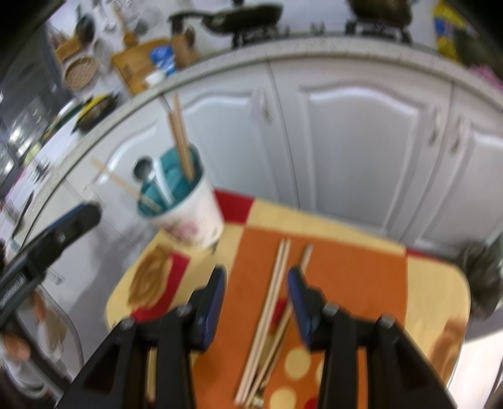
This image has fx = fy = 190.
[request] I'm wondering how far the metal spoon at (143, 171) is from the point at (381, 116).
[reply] distance from the point at (381, 116) to the metal spoon at (143, 171) is roughly 0.503 metres
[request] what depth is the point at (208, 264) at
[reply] In camera coordinates, the point at (208, 264) has a depth of 0.302 metres.
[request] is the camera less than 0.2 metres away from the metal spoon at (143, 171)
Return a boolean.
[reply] False
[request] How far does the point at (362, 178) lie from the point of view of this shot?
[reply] The range from the camera to the point at (362, 178) is 0.499 metres.
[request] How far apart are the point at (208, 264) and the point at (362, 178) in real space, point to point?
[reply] A straight line from the point at (208, 264) to the point at (362, 178) would be 0.485 metres long.
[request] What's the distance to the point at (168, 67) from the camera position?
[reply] Seen from the camera, the point at (168, 67) lies at a depth of 0.635 metres.
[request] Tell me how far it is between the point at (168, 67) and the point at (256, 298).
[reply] Between the point at (168, 67) and the point at (256, 298), the distance is 1.013 metres.
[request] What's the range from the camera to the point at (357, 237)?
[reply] The point at (357, 237) is at a depth of 0.255 metres.
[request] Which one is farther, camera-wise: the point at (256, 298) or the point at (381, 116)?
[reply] As for the point at (256, 298) and the point at (381, 116), the farther away is the point at (381, 116).
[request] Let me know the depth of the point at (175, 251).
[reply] The z-distance from the camera to the point at (175, 251) is 0.340 metres.
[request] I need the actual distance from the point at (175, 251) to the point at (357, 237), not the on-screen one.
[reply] The straight-line distance between the point at (175, 251) and the point at (357, 237) is 0.312 metres.
